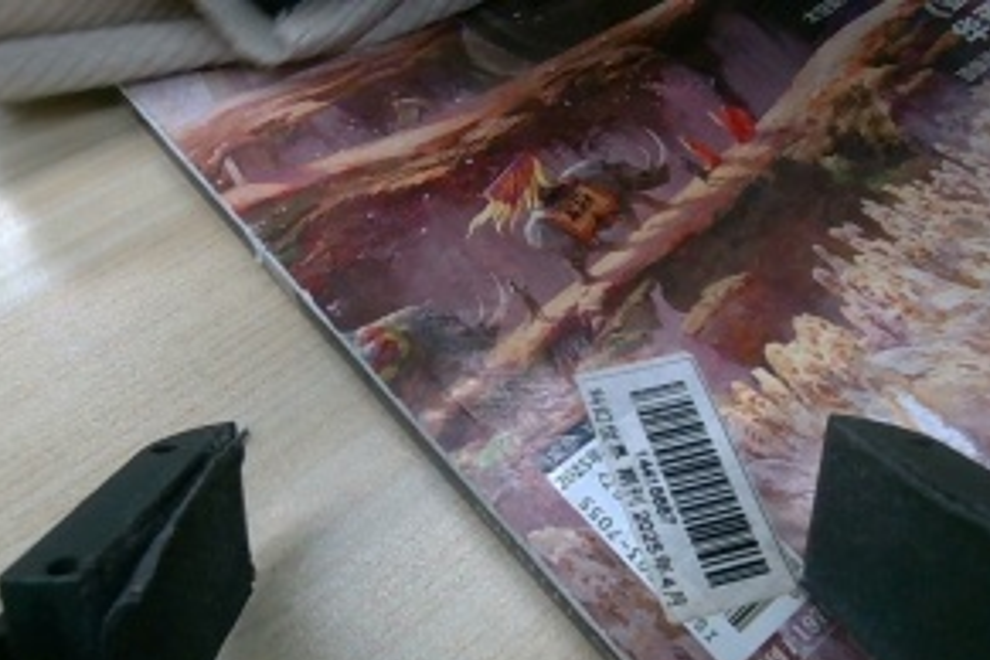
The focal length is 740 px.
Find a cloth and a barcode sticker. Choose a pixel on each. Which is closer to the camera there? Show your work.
Cloth: pixel (35, 49), depth ≈ 14.7 cm
Barcode sticker: pixel (702, 532), depth ≈ 10.3 cm
Compare the depths: 10.3 < 14.7
Answer: barcode sticker
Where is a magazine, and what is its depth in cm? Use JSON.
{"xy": [828, 202], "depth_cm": 13.6}
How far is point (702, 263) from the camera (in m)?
0.13
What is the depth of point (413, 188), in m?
0.14
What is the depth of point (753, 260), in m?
0.13
